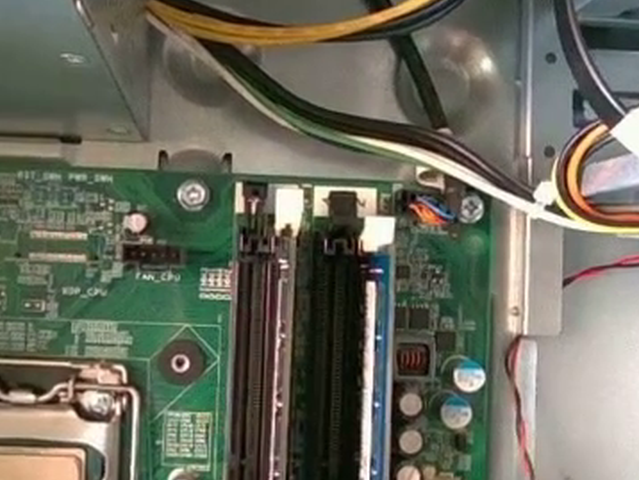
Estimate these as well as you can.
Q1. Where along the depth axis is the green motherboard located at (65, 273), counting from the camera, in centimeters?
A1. 17.7 centimeters.

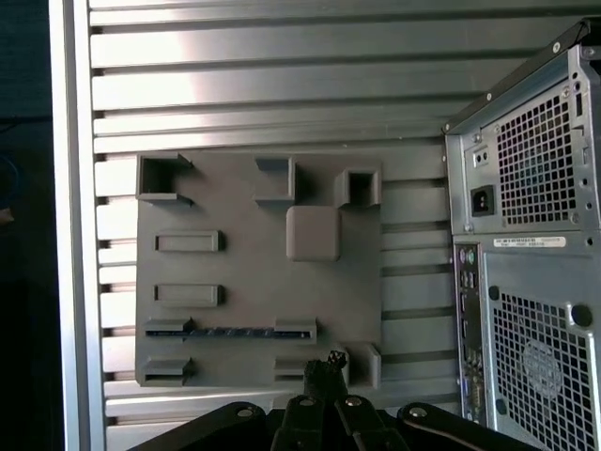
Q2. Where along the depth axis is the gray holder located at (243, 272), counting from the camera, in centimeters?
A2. 33.0 centimeters.

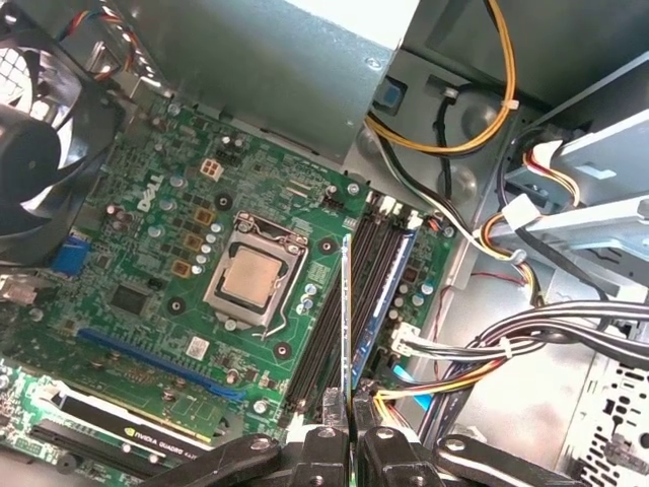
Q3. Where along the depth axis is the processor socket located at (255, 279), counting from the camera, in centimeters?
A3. 26.4 centimeters.

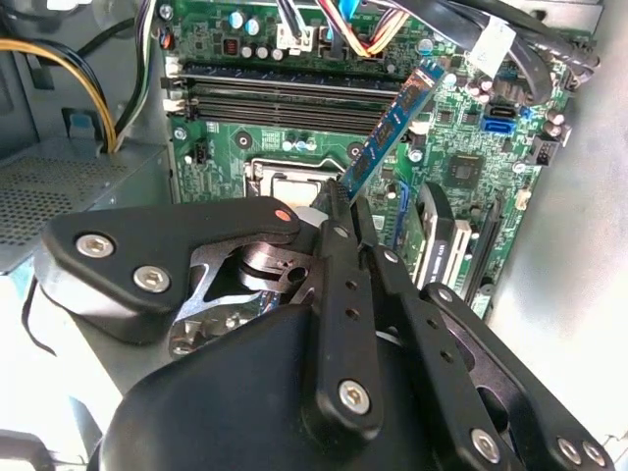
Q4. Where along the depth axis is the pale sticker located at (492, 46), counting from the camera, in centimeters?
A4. 15.5 centimeters.

